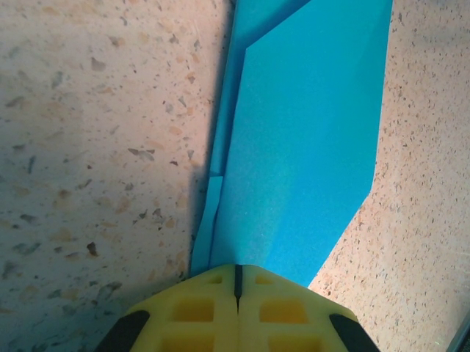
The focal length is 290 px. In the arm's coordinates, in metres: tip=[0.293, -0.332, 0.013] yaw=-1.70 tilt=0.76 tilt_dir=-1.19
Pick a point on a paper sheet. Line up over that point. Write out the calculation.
Paper sheet: at (308, 147)
Spot straight below the gripper: (232, 276)
Gap right in the image ≈ 0.034 m
Gap up in the image ≈ 0.043 m
Image right, in the arm's axes = (cos(yaw), sin(yaw)) = (cos(-1.70), sin(-1.70)) = (-0.129, -0.992)
Image up, in the arm's axes = (-sin(yaw), cos(yaw)) = (0.992, -0.129)
Move = gap right · image right + gap up · image up = 0.034 · (-0.129, -0.992) + 0.043 · (0.992, -0.129) = (0.038, -0.039) m
New position = tip + move = (0.293, -0.332) + (0.038, -0.039) = (0.331, -0.371) m
Distance to move = √(0.038² + (-0.039)²) = 0.054 m
Lined up to begin with (within 0.02 m)? 0.054 ≥ 0.02, so no
